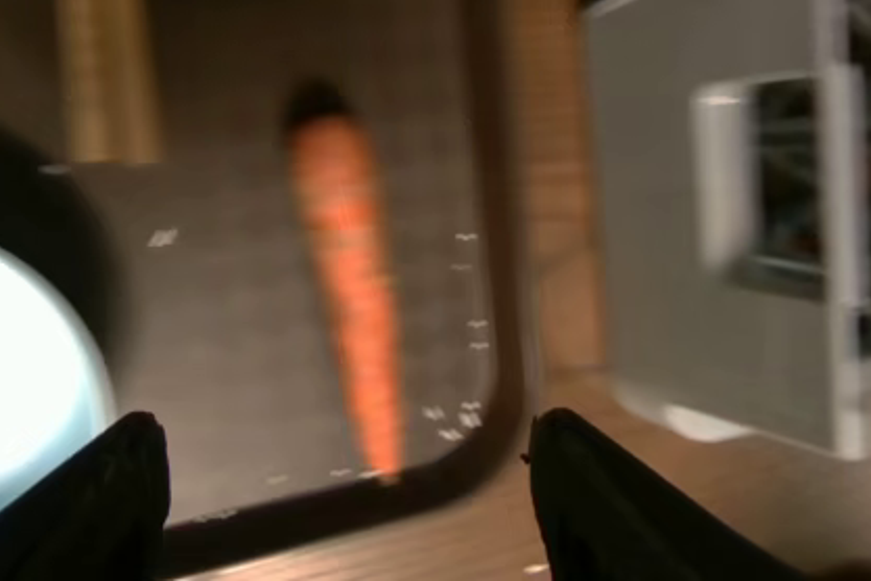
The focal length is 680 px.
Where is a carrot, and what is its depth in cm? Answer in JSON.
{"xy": [331, 149], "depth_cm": 21.7}
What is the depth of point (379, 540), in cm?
26.4
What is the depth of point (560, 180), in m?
0.270
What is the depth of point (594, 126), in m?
0.270
